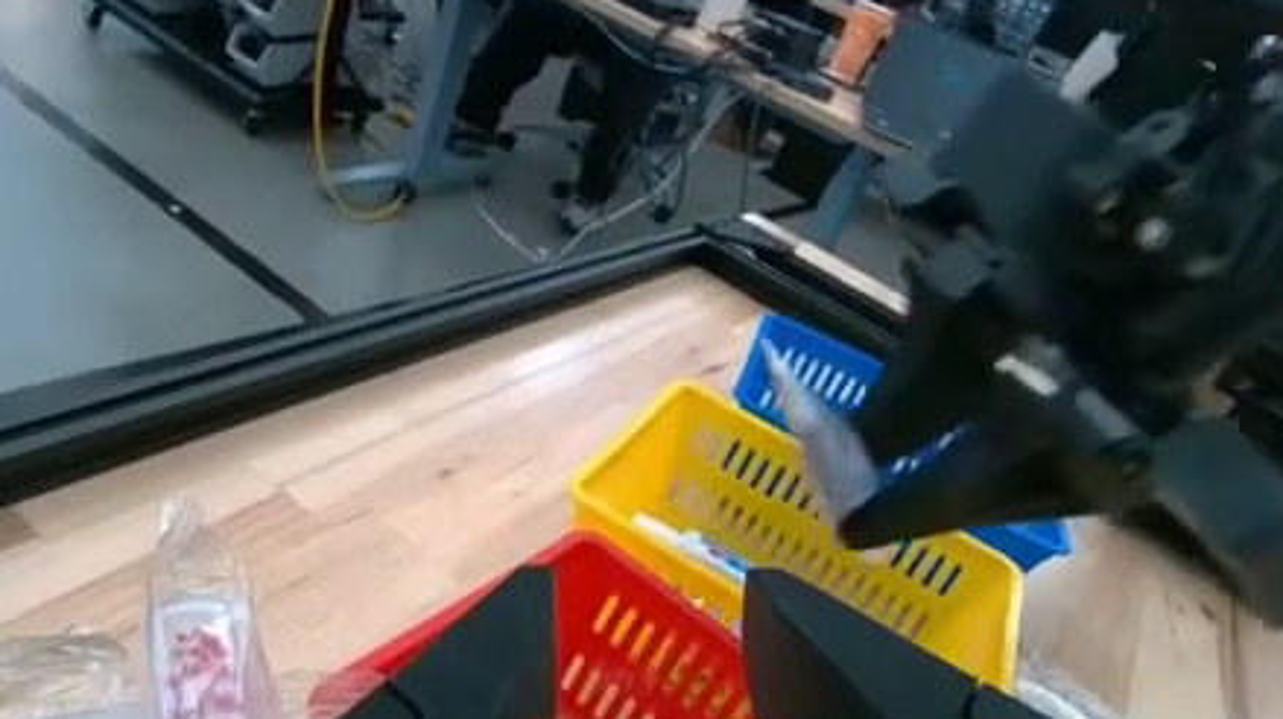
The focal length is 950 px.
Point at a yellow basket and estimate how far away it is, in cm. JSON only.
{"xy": [699, 472], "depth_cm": 40.0}
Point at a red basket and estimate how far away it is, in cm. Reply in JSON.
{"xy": [650, 662], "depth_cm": 28.3}
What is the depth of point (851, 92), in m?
1.996
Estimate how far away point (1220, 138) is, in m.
0.219
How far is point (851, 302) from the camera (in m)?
0.680
